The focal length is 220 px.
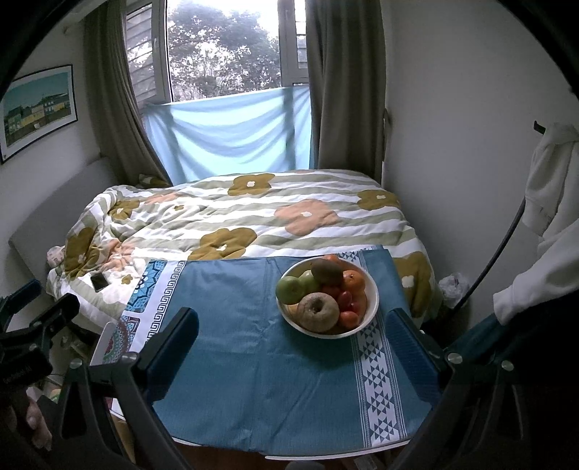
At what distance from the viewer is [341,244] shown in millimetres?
856

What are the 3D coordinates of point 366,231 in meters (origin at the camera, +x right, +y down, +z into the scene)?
(0.320, -0.066, 0.891)

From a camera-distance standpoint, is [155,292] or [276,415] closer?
[276,415]

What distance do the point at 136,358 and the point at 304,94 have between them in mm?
1694

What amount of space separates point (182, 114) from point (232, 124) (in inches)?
16.10

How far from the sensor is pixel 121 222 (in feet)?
3.27

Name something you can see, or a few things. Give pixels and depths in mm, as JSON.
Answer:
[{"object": "kiwi-like brown fruit", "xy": [326, 273], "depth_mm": 395}, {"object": "brownish apple", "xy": [320, 311], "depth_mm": 353}, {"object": "white bowl", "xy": [372, 307], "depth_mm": 389}, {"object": "blue cloth", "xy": [253, 362], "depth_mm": 344}]

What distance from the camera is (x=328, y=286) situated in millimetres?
403

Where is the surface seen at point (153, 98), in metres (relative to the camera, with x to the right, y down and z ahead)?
(-1.049, -1.148, 1.182)

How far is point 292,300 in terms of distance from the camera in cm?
38.2

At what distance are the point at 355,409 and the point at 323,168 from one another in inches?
59.64

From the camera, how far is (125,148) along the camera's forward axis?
1286mm

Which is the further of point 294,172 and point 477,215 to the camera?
point 294,172

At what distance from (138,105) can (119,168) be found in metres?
0.55

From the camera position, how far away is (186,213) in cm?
109.6

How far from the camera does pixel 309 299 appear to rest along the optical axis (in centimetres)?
36.3

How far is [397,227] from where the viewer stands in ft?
2.81

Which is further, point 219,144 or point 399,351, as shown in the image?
point 219,144
